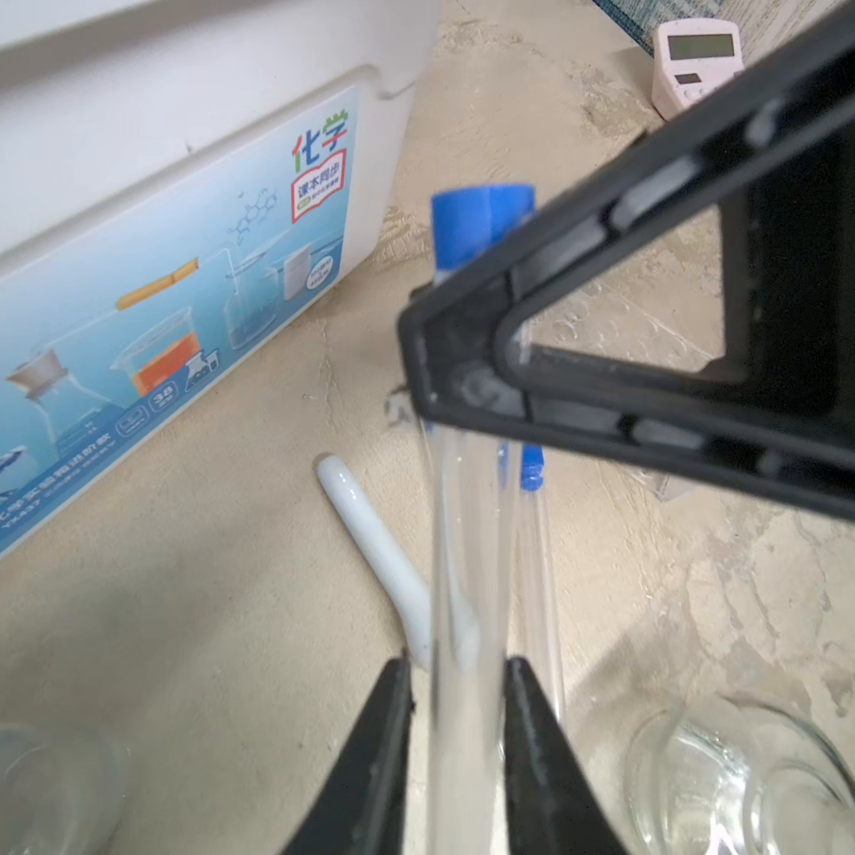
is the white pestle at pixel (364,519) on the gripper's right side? no
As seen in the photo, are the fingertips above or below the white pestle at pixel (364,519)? below
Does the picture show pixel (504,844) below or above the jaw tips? below
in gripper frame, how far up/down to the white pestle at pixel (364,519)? down by 0.046 m
